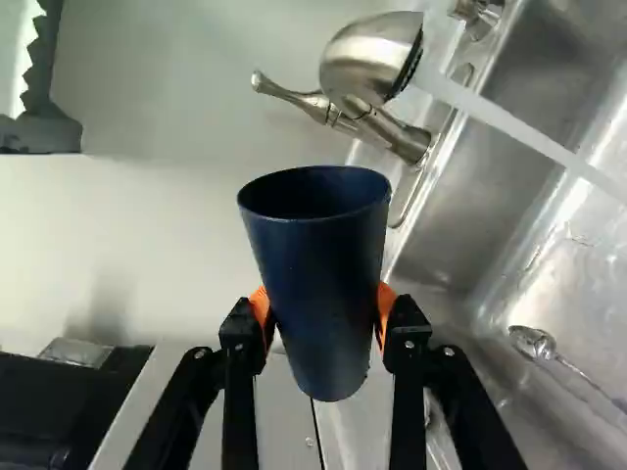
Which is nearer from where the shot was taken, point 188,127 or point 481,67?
point 481,67

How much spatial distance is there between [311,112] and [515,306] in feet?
1.40

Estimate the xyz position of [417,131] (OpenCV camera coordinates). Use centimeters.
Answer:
(13.9, -16.5, 33.8)

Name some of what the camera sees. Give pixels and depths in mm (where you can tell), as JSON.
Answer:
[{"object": "running water", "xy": [529, 133]}, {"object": "faucet", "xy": [377, 61], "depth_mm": 134}, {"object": "dark blue cup", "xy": [315, 265]}]

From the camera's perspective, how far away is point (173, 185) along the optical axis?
1.382 ft

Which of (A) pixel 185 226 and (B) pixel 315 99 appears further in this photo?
(A) pixel 185 226

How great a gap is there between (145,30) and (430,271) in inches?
22.61

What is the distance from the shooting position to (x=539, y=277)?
0.34 meters

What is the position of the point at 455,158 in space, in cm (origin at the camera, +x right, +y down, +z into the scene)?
(19.1, -12.5, 33.4)

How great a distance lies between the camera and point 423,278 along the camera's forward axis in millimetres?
381

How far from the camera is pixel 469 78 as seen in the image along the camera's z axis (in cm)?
32.1

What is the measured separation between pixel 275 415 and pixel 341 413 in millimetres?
111

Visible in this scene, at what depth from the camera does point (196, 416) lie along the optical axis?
0.11m

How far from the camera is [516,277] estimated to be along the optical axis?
0.36m

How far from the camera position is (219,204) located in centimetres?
44.5

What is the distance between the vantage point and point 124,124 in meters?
0.38

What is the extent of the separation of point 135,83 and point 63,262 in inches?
13.96

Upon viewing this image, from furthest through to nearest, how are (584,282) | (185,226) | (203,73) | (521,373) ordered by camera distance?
(185,226)
(203,73)
(521,373)
(584,282)
